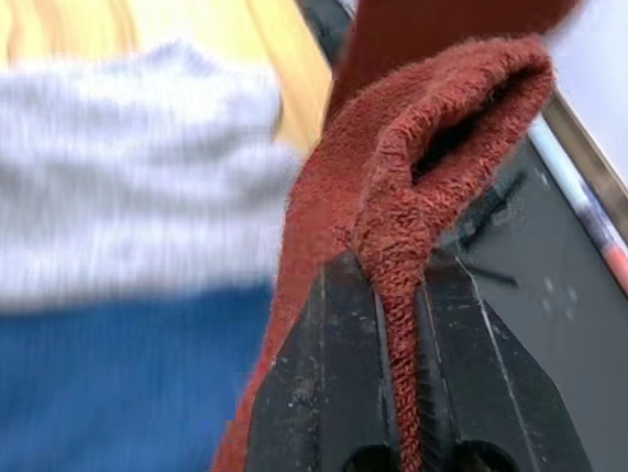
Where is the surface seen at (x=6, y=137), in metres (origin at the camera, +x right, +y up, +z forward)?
(-0.144, 0.047, 0.280)

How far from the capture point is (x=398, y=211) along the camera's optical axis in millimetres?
77

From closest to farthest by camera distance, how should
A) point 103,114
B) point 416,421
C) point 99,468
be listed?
point 416,421
point 99,468
point 103,114

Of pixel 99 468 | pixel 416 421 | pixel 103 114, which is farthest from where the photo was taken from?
pixel 103 114

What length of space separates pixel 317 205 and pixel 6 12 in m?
0.33

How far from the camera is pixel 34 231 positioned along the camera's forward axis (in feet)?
0.82

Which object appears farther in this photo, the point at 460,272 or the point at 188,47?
the point at 188,47

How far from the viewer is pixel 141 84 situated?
0.31 m

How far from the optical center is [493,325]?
0.07 meters

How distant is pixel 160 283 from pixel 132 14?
7.94 inches

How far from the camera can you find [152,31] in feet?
1.16

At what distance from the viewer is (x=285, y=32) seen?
36.6cm

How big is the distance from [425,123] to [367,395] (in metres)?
0.04

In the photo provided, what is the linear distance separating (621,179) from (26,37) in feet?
3.50

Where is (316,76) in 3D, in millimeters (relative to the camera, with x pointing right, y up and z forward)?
(2, 94, 344)

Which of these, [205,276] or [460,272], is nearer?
[460,272]

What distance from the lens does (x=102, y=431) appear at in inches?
8.35

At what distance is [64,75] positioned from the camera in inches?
12.16

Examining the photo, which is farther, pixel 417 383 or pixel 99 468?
pixel 99 468

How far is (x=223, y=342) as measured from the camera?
0.23 meters

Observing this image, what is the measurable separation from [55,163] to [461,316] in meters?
0.24

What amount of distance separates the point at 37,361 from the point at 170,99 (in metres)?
0.15

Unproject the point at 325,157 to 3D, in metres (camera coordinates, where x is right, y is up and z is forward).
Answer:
(0.003, 0.017, 0.126)
